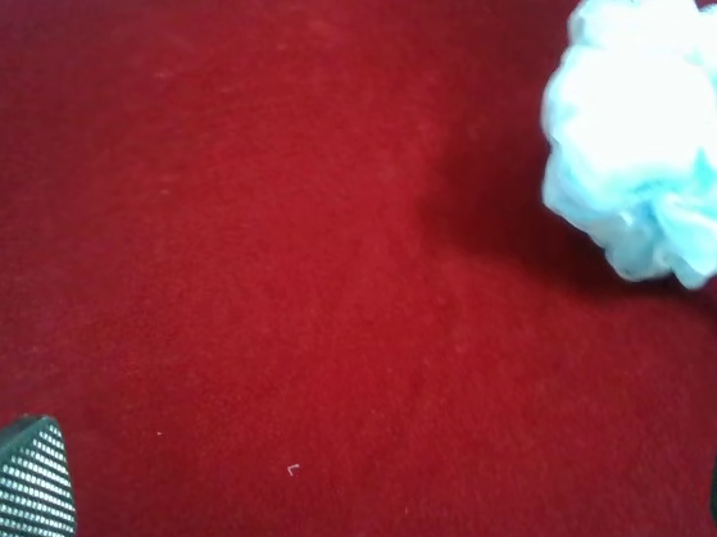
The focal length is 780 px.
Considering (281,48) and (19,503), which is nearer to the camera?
(19,503)

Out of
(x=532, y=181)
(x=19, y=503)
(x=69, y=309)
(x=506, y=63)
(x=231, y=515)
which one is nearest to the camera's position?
(x=19, y=503)

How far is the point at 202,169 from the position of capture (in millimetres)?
437

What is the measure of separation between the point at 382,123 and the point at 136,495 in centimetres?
24.0

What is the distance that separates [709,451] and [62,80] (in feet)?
1.32

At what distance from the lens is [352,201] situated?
430 millimetres

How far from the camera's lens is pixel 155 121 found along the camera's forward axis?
1.478 ft

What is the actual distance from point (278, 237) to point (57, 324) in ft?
0.39

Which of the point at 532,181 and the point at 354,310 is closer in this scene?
the point at 354,310

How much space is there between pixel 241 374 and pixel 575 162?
0.612ft

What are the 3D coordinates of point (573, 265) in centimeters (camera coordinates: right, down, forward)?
(11.5, -0.1, 41.5)

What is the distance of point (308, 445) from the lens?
37.0cm

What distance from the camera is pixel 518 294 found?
407 mm

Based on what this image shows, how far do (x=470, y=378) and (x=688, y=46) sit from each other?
7.15 inches

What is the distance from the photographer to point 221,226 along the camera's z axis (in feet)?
1.38

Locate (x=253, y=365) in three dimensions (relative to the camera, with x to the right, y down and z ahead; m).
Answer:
(-0.052, 0.048, 0.387)

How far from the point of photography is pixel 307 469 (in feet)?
1.20

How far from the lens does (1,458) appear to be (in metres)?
0.10

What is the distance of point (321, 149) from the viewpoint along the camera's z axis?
445 millimetres

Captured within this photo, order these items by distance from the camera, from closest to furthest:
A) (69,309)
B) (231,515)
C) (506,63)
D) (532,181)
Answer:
(231,515), (69,309), (532,181), (506,63)

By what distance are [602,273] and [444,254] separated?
3.30 inches

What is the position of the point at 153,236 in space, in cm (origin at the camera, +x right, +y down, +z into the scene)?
(-10.9, -1.7, 41.7)
